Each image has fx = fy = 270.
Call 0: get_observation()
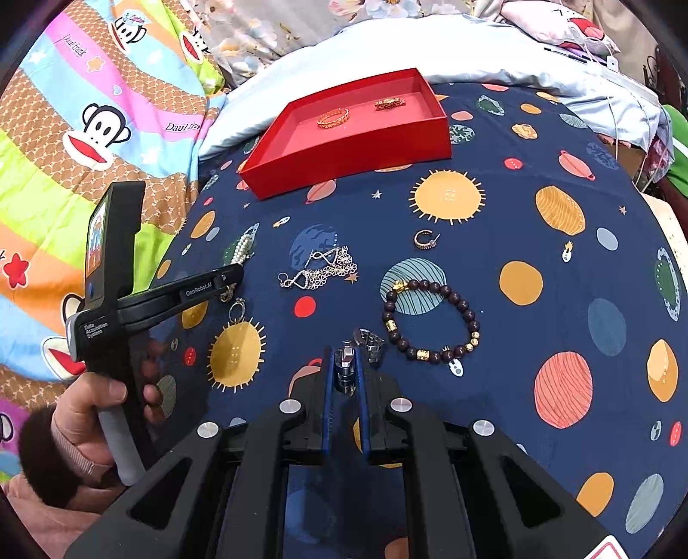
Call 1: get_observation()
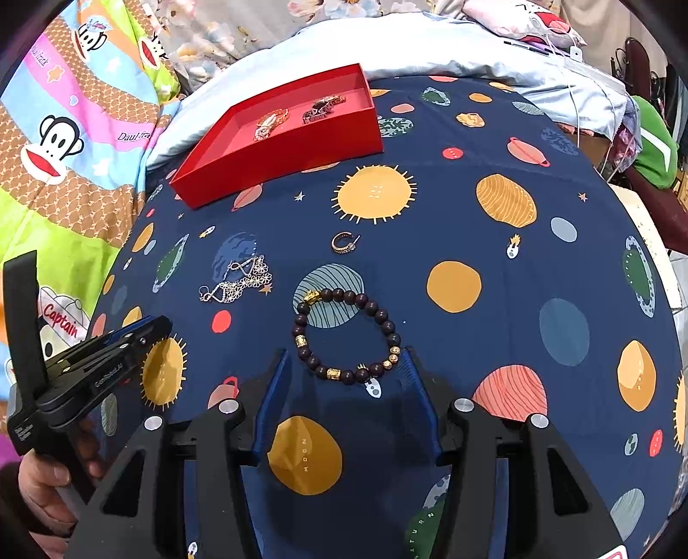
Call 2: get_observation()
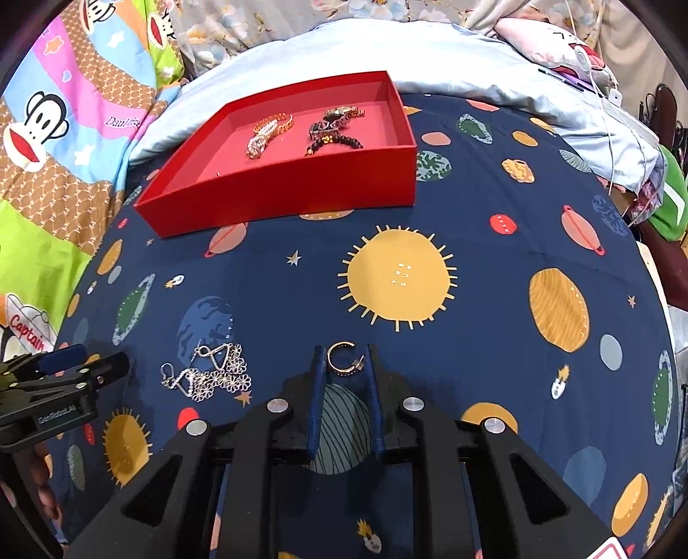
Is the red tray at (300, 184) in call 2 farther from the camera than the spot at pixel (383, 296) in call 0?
no

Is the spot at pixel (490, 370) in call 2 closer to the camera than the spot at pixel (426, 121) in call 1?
yes

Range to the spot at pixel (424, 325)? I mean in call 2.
0.139 meters

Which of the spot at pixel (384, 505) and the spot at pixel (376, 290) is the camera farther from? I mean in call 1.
the spot at pixel (376, 290)

